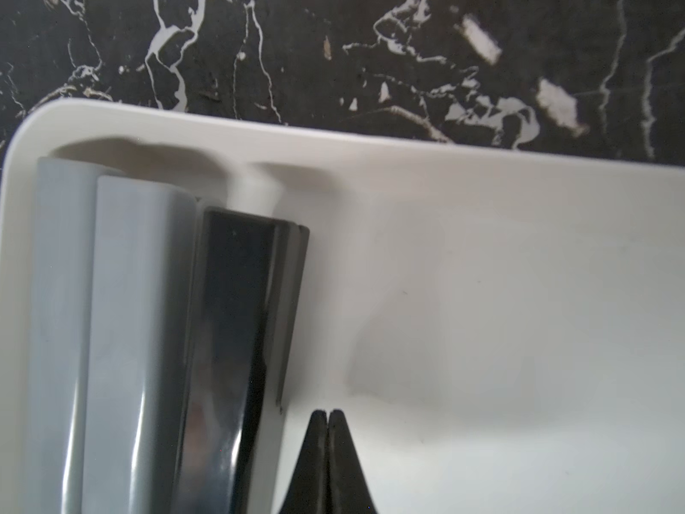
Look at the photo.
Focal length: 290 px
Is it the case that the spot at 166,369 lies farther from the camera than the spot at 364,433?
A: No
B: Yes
A: No
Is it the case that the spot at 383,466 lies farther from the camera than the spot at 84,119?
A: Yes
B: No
A: Yes
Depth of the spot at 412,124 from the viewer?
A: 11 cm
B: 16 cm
A: 11 cm
